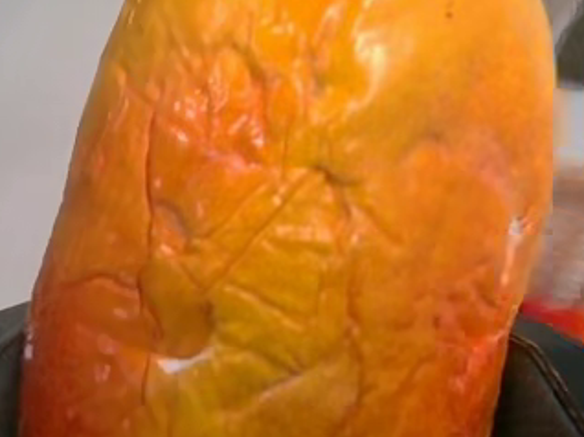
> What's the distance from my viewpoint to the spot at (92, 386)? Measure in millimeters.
61 mm.
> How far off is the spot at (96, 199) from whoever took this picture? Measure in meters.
0.063 m.
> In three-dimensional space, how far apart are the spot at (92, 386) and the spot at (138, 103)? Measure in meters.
0.025 m.
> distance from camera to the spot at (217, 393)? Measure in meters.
0.060 m.
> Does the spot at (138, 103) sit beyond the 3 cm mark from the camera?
Yes.
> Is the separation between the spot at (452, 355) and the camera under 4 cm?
No.
